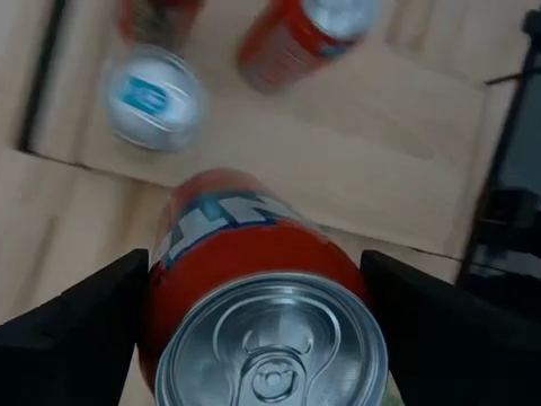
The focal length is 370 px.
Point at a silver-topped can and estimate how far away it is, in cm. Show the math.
Location: (153, 95)
Opposite edges: (107, 82), (203, 116)
Span in pixels = √((203 - 107)² + (116 - 82)²) = 102 px
Real span ≈ 5.2 cm
Depth = focal length × real span / span in pixels = 370 × 5.2 / 102 = 18.9 cm
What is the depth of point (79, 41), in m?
0.345
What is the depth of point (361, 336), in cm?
8.2
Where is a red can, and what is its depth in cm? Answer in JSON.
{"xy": [306, 32], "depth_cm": 23.1}
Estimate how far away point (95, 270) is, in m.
0.360
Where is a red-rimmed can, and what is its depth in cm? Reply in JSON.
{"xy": [258, 293], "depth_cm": 7.8}
